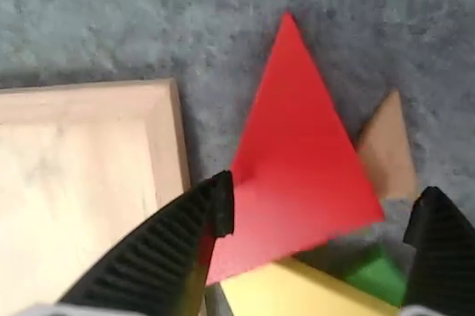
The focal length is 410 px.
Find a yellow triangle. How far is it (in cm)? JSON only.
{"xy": [284, 299], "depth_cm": 14.2}
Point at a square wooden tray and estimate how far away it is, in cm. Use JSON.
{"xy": [71, 163], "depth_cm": 14.6}
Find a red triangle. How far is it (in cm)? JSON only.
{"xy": [302, 186], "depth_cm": 13.0}
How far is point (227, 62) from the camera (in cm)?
13.5
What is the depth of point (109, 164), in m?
0.145
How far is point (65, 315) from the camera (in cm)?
7.2
